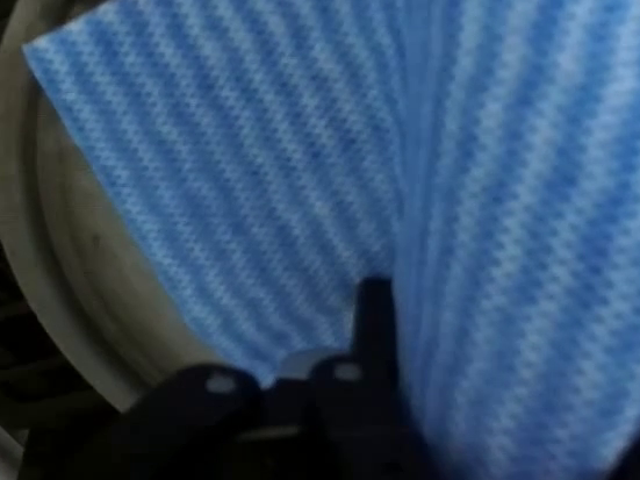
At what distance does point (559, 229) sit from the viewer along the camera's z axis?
124mm

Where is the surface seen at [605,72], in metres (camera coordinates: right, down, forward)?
(0.040, -0.023, 0.123)

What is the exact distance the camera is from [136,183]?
16.4 cm

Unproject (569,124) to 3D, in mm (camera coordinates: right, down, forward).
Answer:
(35, -16, 124)

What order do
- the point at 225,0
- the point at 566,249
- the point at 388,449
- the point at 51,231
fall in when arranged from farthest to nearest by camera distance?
the point at 51,231 > the point at 225,0 > the point at 566,249 > the point at 388,449

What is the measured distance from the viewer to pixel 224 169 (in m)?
0.16

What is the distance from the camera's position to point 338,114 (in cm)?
15.9

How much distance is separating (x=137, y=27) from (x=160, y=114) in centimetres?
1.7

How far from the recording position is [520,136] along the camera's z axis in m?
0.13

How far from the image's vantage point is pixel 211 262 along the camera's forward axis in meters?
0.17

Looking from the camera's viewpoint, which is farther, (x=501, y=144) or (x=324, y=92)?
(x=324, y=92)

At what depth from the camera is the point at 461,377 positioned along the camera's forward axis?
123 mm

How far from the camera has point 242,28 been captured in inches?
6.07

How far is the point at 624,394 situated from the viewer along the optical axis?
0.390ft

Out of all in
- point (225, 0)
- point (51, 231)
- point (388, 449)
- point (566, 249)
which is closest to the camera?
point (388, 449)

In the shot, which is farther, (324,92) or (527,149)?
(324,92)

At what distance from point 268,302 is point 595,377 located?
0.07m

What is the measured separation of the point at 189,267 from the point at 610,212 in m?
0.08

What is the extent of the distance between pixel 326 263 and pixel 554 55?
60 millimetres

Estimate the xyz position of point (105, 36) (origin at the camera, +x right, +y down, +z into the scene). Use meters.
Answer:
(-0.040, -0.037, 0.154)

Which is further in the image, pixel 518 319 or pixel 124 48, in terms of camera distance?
pixel 124 48

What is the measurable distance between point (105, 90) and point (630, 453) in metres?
0.11
